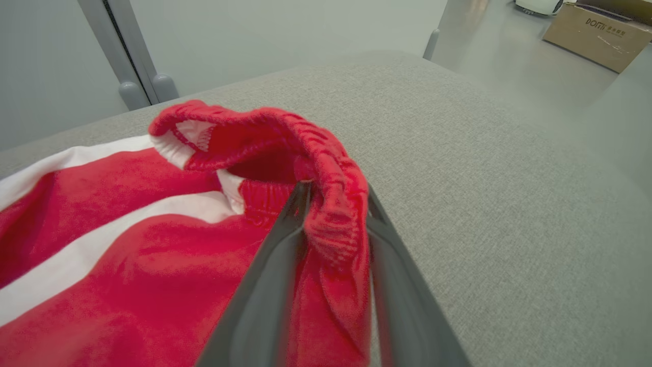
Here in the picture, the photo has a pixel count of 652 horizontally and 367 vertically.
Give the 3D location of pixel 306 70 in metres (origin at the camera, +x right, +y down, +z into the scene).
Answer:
(-0.029, -0.154, 0.366)

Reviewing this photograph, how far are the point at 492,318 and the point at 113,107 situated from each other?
0.718 meters

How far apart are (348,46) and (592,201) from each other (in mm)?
725

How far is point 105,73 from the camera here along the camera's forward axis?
1.561ft

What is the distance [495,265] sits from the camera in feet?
0.601

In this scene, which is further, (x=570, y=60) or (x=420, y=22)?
(x=570, y=60)

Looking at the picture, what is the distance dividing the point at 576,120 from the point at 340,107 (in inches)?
63.99

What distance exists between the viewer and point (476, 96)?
36.8 cm

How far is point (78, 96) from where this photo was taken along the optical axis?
470mm

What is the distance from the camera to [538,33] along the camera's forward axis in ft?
7.002

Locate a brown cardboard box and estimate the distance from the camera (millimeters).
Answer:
[595, 31], 1636 millimeters

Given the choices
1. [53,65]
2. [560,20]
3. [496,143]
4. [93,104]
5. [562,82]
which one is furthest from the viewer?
[560,20]

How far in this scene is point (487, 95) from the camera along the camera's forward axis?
0.377m

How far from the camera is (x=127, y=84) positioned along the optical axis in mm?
512

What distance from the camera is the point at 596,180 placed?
0.905ft

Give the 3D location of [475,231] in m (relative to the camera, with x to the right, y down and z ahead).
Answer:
(0.121, 0.046, 0.200)

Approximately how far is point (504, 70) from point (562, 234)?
5.883 feet

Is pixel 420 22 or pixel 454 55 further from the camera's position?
pixel 454 55
